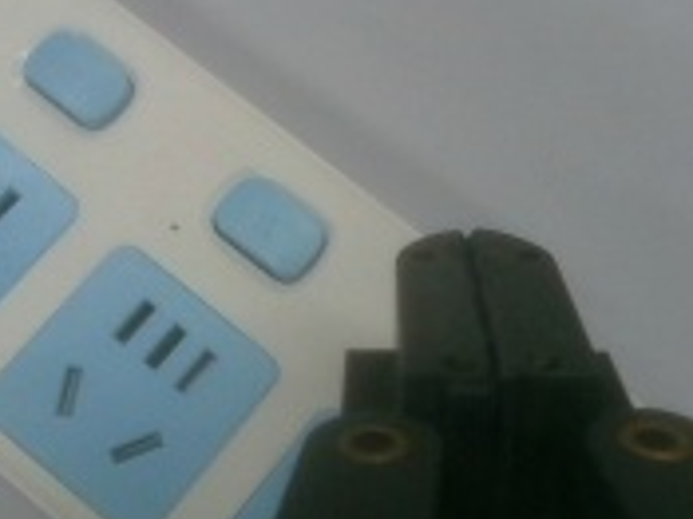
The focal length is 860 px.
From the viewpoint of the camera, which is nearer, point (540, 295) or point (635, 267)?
point (540, 295)

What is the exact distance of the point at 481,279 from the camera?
105 mm

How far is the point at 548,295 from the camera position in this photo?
0.10m

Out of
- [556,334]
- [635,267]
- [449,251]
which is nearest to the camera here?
[556,334]

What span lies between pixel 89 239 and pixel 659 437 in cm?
9.7

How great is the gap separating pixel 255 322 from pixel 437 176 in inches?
2.30

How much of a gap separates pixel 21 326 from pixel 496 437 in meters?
0.09

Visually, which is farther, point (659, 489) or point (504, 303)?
point (504, 303)

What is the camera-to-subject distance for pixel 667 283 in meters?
0.17

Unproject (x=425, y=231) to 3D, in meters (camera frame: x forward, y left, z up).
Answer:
(0.175, -0.016, 0.006)

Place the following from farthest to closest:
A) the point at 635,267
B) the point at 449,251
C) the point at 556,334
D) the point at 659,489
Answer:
1. the point at 635,267
2. the point at 449,251
3. the point at 556,334
4. the point at 659,489

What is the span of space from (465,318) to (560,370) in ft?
0.04

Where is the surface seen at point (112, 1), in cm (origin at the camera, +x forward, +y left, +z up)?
(15.2, 4.1, 4.5)

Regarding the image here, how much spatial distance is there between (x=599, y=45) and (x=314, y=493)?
0.486 feet

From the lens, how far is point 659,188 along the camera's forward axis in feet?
0.59

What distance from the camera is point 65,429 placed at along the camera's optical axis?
0.13 m

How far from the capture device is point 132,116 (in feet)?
0.48

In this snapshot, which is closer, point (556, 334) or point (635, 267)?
point (556, 334)

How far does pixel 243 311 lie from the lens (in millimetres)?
138

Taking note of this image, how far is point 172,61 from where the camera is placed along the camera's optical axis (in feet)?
0.49

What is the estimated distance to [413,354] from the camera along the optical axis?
0.09m

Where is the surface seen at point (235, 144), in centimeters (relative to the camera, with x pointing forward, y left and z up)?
(14.6, 1.8, 1.9)

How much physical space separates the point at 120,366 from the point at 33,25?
62 millimetres
